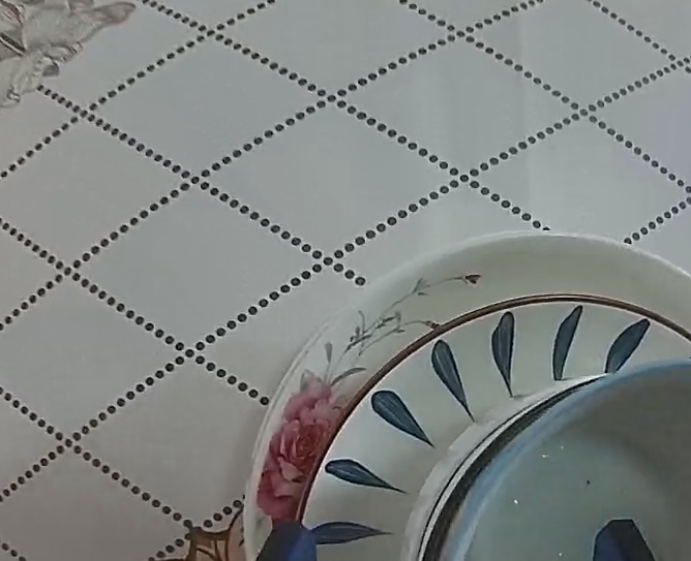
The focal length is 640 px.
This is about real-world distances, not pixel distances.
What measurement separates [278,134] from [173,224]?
5.4 centimetres

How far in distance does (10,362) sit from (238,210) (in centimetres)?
11.2

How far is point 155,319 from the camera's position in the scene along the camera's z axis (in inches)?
9.29

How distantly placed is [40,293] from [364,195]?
136 mm

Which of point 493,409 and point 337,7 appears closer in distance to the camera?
point 493,409

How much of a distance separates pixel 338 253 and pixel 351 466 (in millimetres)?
82

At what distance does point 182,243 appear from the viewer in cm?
24.0

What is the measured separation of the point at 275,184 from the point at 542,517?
0.156 m

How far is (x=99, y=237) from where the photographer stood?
0.789ft

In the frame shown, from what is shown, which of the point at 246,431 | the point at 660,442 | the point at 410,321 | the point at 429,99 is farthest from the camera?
the point at 429,99

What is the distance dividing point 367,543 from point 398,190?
0.430ft

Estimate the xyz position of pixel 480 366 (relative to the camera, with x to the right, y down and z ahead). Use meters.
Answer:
(0.045, 0.028, 0.205)

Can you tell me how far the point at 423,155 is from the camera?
0.246 metres

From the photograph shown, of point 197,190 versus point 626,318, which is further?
point 197,190

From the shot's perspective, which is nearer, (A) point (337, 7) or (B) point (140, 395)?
(B) point (140, 395)

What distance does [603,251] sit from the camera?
0.198 metres

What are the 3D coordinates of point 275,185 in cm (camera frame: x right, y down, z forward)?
(-2.7, -3.7, 24.4)

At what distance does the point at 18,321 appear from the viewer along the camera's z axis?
235 millimetres

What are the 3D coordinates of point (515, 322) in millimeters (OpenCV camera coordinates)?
(54, 13, 197)

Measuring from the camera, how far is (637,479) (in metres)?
0.157

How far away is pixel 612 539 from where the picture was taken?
0.332 ft

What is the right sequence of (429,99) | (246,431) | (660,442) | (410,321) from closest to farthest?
1. (660,442)
2. (410,321)
3. (246,431)
4. (429,99)

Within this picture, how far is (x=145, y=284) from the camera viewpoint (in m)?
0.238
